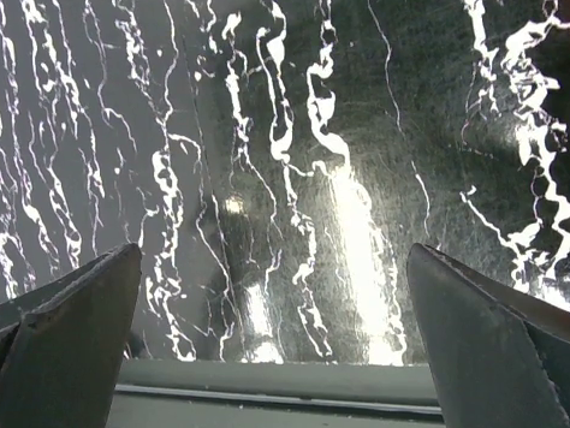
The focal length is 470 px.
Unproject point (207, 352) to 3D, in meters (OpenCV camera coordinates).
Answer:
(-0.073, 0.131, 0.448)

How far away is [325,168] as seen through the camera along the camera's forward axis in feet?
1.177

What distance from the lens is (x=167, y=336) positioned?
470 mm

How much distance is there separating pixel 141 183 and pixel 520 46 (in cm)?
33.8

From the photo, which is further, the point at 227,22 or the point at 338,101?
the point at 227,22

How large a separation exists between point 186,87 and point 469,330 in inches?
13.99

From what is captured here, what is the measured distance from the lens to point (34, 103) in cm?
51.2

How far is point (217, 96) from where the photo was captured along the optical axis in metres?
0.395

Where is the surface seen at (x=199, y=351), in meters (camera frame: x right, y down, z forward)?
(-0.082, 0.131, 0.453)

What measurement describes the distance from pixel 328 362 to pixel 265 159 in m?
0.172

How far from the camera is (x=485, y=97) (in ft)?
0.975

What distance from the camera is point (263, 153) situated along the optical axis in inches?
15.03

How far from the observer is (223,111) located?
0.394 metres

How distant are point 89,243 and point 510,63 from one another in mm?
430

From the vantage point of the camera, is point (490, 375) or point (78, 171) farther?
point (78, 171)

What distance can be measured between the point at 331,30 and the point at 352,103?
0.183 feet

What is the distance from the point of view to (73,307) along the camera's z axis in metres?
0.103

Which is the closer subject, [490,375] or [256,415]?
[490,375]

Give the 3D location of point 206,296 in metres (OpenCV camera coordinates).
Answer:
(-0.073, 0.076, 0.436)

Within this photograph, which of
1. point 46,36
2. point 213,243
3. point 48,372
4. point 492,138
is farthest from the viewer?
point 46,36

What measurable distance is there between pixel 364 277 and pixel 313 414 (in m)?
0.132

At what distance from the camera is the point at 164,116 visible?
0.425m

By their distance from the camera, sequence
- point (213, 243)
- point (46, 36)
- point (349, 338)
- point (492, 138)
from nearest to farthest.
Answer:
1. point (492, 138)
2. point (349, 338)
3. point (213, 243)
4. point (46, 36)
